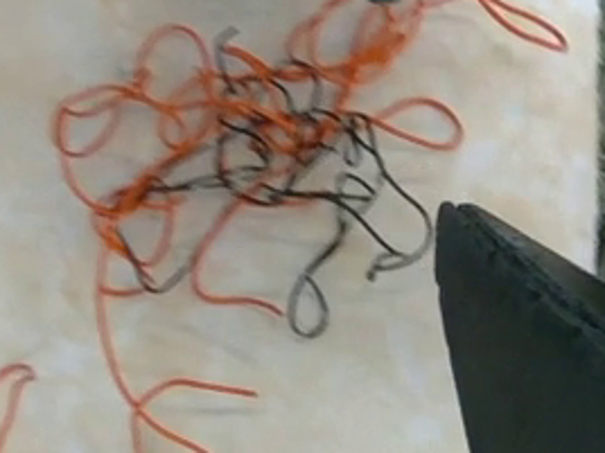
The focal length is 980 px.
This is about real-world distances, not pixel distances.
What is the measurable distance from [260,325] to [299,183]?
51mm

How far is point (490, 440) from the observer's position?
0.434 ft

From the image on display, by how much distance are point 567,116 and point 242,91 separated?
0.111 metres

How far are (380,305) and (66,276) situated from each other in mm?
113

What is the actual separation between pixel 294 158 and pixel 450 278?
0.666 feet

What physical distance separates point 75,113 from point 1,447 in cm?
12.5

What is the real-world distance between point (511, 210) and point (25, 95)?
0.181 metres

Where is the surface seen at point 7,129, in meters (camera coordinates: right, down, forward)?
(-0.113, -0.037, 0.362)

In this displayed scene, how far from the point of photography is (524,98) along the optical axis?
1.126ft

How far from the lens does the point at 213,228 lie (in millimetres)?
350

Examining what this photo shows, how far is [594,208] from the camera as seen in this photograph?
339 millimetres

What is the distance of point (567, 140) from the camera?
34.1cm

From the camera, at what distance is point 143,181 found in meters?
0.350

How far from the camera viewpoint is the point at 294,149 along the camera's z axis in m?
0.348

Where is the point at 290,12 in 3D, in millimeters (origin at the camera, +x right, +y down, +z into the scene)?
(-5, -78, 353)

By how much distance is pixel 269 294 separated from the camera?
348mm

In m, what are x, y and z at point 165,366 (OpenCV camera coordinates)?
(-0.049, 0.049, 0.350)

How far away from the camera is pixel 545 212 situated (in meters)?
0.341
